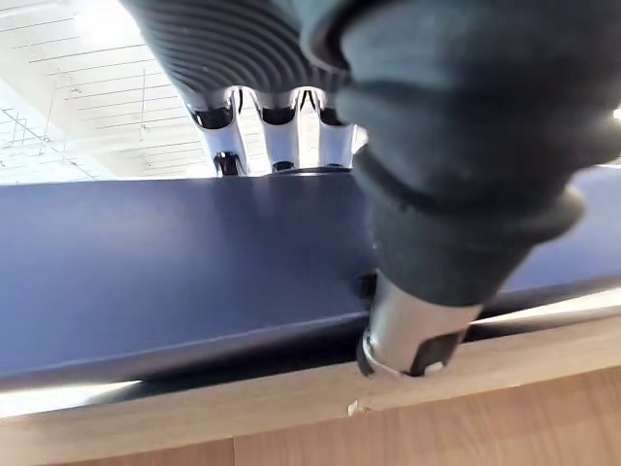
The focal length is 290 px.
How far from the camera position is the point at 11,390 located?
0.246 ft

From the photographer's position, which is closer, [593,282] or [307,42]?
[307,42]

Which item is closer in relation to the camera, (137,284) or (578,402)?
(137,284)

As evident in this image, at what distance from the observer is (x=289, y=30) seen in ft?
0.23

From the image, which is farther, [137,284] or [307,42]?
[137,284]

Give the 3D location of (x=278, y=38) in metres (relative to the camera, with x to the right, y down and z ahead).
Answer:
(-0.010, -0.048, 0.070)

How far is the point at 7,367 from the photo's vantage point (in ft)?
0.24

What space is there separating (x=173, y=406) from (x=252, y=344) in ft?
0.12

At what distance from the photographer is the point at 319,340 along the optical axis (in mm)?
84

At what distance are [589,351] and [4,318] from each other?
0.646 feet

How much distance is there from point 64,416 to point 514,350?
0.14 m

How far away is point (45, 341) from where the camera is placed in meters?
0.08

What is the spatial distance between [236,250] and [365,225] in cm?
4.4

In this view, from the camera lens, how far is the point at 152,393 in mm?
83

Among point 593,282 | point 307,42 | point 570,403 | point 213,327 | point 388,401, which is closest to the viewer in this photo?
point 307,42

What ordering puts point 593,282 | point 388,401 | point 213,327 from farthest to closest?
1. point 388,401
2. point 593,282
3. point 213,327

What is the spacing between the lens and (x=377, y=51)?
4.9 cm

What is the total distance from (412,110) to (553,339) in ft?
0.33

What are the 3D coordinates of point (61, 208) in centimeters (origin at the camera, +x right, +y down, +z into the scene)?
(-8.7, -1.1, 10.0)

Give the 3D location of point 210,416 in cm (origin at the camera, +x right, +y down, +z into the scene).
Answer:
(-3.7, 6.0, 10.1)

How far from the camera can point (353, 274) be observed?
0.09 metres

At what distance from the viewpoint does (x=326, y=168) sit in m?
0.12

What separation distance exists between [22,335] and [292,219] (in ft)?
0.26
